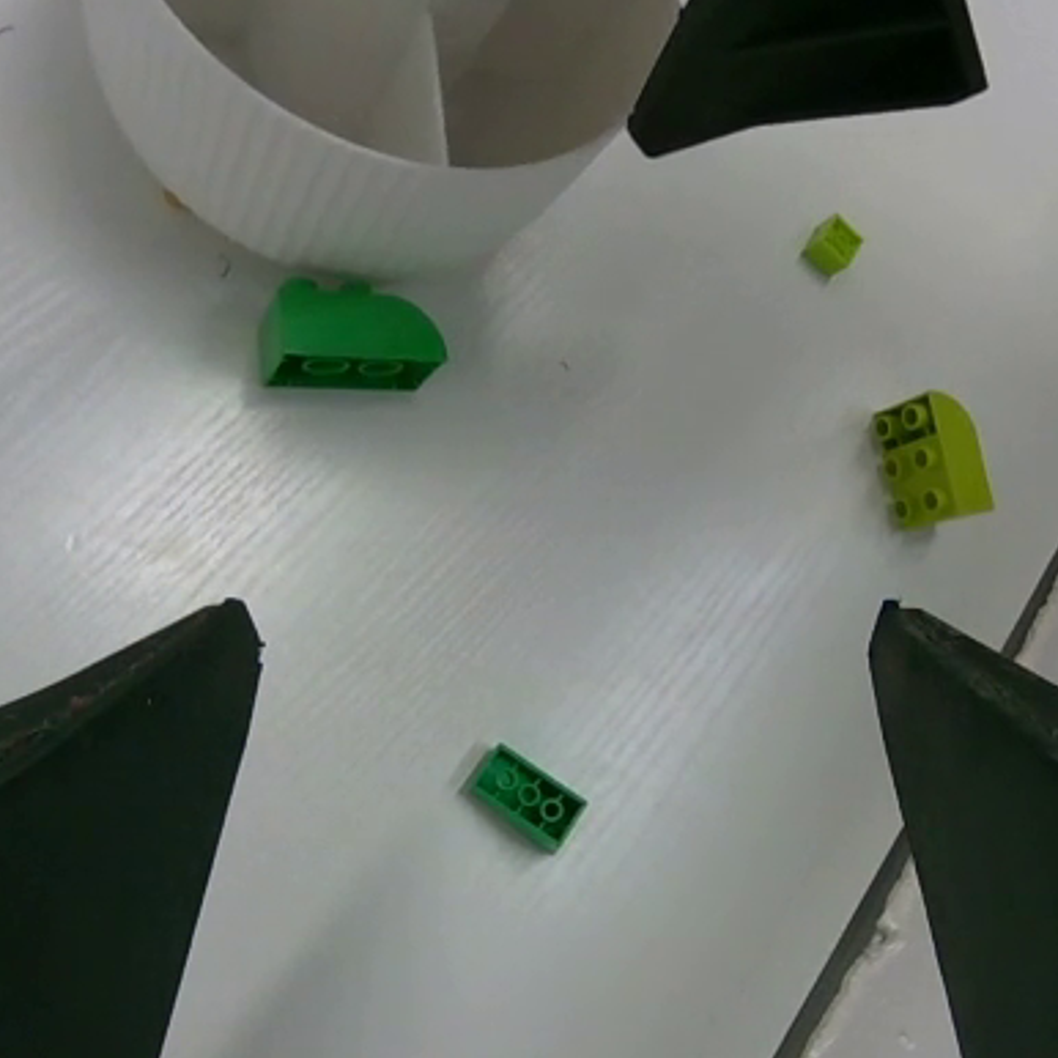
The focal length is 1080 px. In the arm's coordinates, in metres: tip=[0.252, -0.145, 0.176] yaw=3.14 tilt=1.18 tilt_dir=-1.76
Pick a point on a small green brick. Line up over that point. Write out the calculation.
Small green brick: pixel (508, 785)
Spot straight below the gripper: (330, 720)
Offset right in the picture ≈ 0.052 m
Offset up in the picture ≈ -0.018 m
Picture right, in the arm's axes = (cos(yaw), sin(yaw)) = (cos(3.14), sin(3.14)) = (-1.000, 0.002)
Picture up, in the arm's axes = (-sin(yaw), cos(yaw)) = (-0.002, -1.000)
Move = offset right * picture right + offset up * picture up = 0.052 * (-1.000, 0.002) + (-0.018) * (-0.002, -1.000) = (-0.052, 0.018) m
Goal = tip + move = (0.252, -0.145) + (-0.052, 0.018) = (0.200, -0.127) m
Distance to move = sqrt((-0.052)^2 + 0.018^2) = 0.055 m
Lined up before moving (within 0.02 m)? 0.055 >= 0.02, so no
